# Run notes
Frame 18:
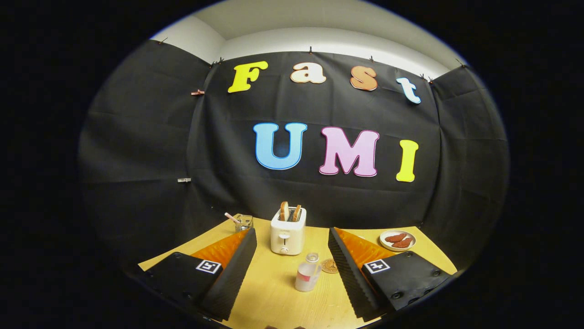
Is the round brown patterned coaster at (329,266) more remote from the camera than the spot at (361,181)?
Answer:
no
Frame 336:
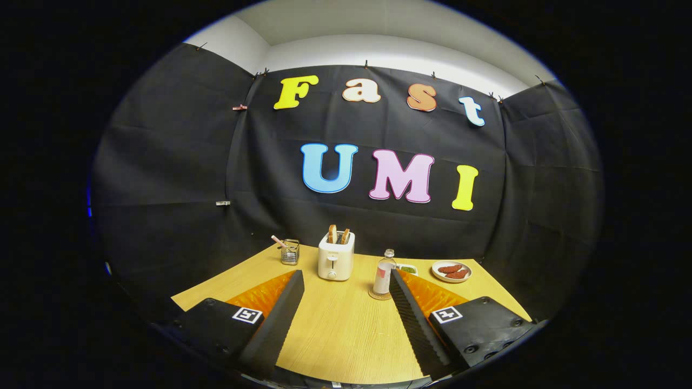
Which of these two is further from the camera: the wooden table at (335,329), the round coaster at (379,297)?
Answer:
round coaster
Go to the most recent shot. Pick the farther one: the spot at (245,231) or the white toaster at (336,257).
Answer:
spot at (245,231)
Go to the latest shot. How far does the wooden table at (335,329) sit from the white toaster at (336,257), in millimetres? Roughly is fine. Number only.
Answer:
290
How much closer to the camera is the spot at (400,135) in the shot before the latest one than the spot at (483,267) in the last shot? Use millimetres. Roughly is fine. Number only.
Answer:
160
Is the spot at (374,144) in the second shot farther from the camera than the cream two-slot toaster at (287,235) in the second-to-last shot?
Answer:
yes
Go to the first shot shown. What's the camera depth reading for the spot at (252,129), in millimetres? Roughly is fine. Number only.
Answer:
838
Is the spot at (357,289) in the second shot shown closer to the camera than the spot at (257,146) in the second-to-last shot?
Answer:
yes
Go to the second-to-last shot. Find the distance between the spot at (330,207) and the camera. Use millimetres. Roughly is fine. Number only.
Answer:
822
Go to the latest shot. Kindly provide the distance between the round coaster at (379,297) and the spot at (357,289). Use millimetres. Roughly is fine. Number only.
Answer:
88
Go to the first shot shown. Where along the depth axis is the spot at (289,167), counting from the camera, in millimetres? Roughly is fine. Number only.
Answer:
828
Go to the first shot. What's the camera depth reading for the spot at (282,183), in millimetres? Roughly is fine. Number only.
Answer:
835
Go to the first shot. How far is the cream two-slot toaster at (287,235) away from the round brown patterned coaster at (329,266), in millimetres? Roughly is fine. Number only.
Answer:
199
